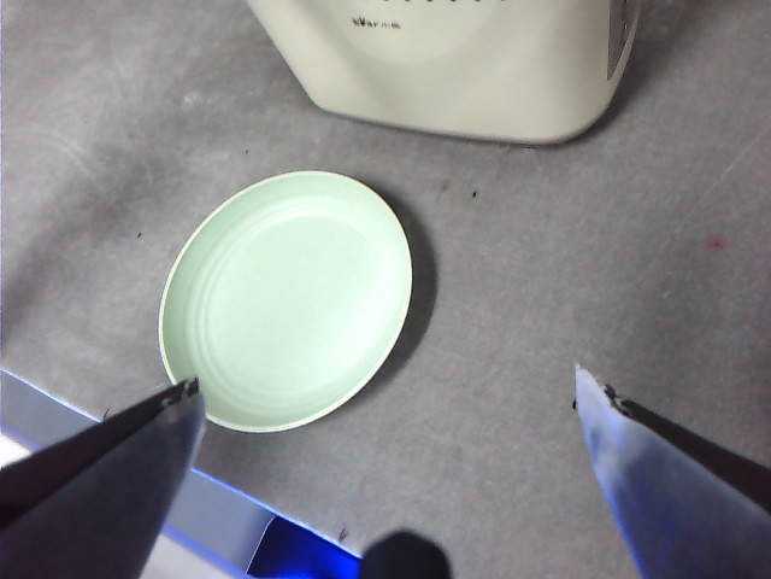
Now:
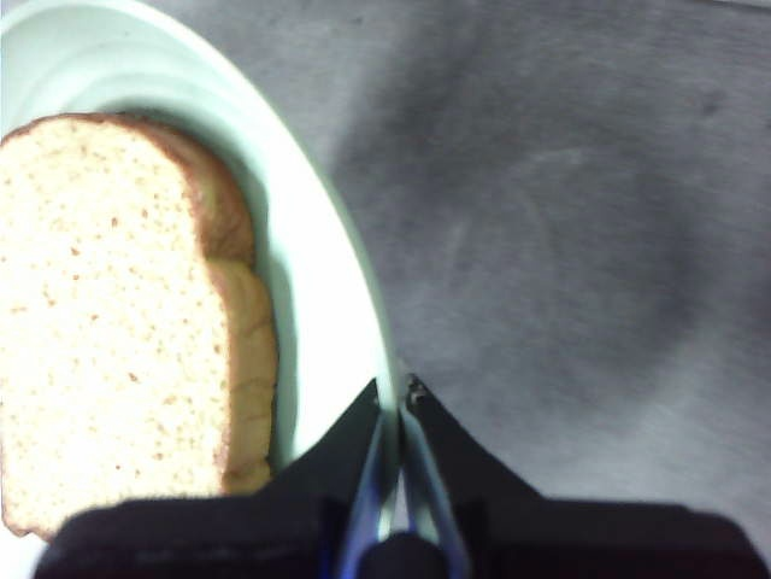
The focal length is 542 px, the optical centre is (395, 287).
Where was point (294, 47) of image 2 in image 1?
[205, 163]
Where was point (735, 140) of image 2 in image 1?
[459, 202]
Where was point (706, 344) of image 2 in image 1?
[451, 308]
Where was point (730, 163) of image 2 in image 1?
[457, 213]
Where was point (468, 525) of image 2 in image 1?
on the gripper
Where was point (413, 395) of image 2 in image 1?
on the gripper
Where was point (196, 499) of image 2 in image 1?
on the gripper
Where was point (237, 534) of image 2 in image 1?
on the gripper
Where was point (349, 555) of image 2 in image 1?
on the gripper
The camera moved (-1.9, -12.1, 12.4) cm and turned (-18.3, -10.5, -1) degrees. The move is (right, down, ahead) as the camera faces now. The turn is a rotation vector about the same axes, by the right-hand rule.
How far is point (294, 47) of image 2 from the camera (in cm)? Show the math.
Match in image 1: (205, 163)
Lens distortion: small
With the camera's turn undone = (205, 163) rotated by (18.3, 10.5, 1) degrees = (298, -32)
Disparity in y = -32 - 47 = -79 px
Pixels from centre = -32 - 287 = -319 px
Depth = (focal length * move down - pixels from centre * move ahead) / disparity = (542 * (-12.1) - (-319) * 12.4) / (-79) = (-6558.2 - (-3955.6)) / (-79) = -2602.6 / (-79) = 32.9 cm
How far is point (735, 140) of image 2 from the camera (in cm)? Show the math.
Match in image 1: (459, 202)
Lens distortion: small
With the camera's turn undone = (459, 202) rotated by (18.3, 10.5, 1) degrees = (581, 2)
Disparity in x = 581 - 735 = -154 px
Pixels from centre = 581 - 395 = 186 px
Depth = (focal length * move right - pixels from centre * move ahead) / disparity = (542 * (-1.9) - 186 * 12.4) / (-154) = (-1029.8 - 2306.4) / (-154) = -3336.2 / (-154) = 21.7 cm
